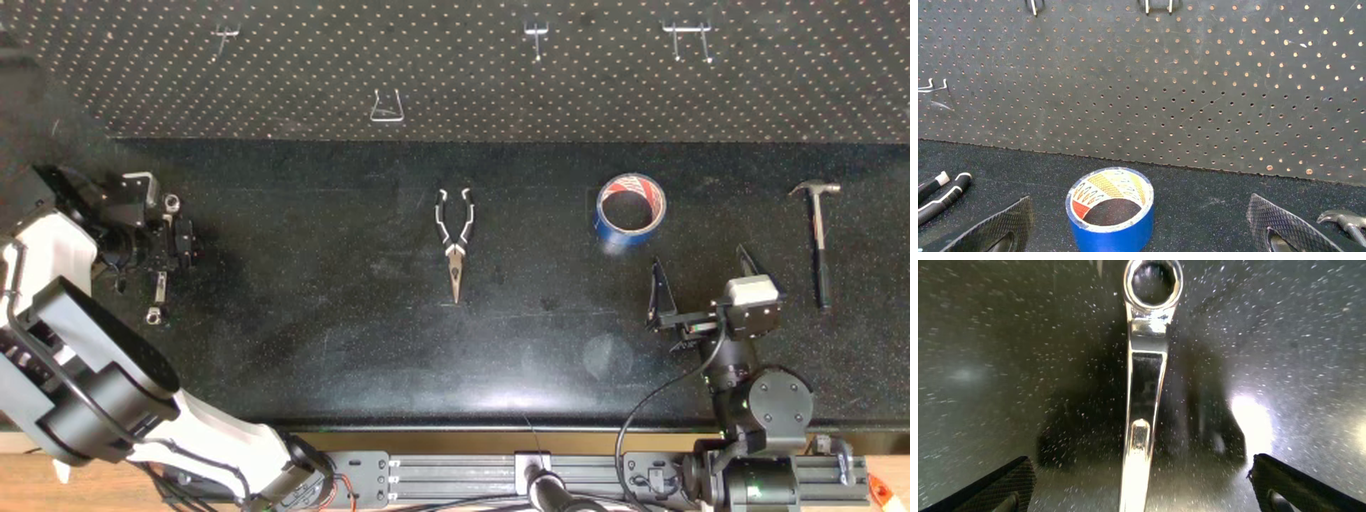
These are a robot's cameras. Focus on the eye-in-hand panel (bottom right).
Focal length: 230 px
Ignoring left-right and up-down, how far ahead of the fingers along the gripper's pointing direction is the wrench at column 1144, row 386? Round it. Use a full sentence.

The axial distance from the jaws to the wrench at column 1144, row 386 is 2 centimetres.

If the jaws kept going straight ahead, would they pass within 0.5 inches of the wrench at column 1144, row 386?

no

